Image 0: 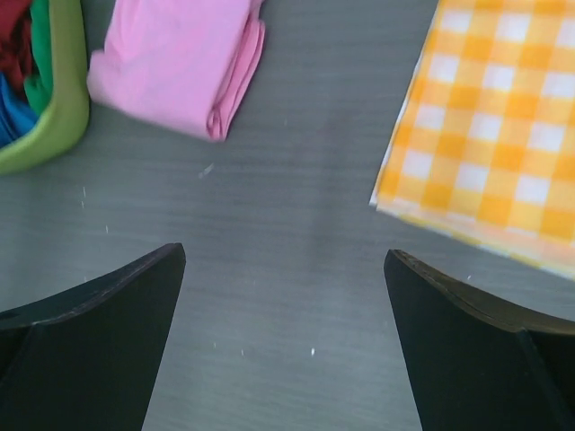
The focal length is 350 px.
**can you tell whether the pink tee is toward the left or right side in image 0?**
Left.

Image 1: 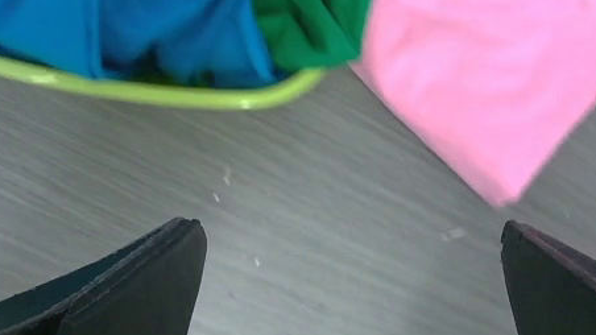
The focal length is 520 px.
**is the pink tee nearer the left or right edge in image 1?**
Right.

